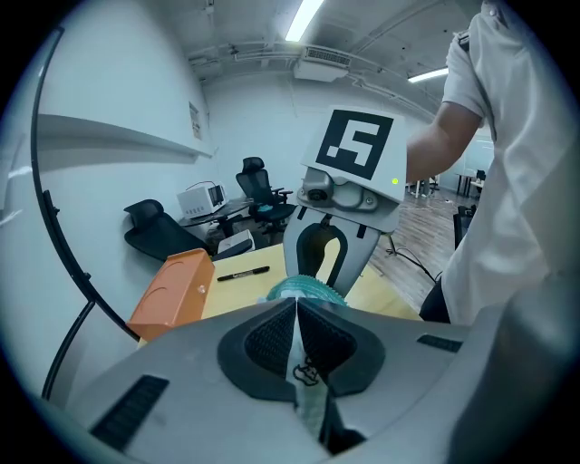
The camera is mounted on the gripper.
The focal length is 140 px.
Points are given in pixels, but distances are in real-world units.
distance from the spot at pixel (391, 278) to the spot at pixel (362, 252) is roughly 133.4 cm
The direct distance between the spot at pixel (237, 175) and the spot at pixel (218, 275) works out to 162.5 cm.
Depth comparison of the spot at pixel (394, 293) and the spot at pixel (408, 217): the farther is the spot at pixel (408, 217).
